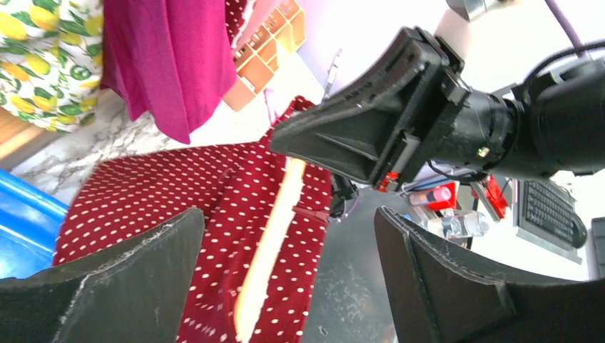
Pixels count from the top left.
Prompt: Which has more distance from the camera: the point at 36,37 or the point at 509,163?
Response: The point at 36,37 is deeper.

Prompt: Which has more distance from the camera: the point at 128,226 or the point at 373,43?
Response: The point at 373,43 is deeper.

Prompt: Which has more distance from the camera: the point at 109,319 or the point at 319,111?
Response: The point at 319,111 is deeper.

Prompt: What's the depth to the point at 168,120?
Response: Depth: 36.4 centimeters.

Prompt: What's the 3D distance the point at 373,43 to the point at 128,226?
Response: About 73.2 centimeters, straight-line.

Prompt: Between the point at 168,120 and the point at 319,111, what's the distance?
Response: My estimate is 22.7 centimeters.

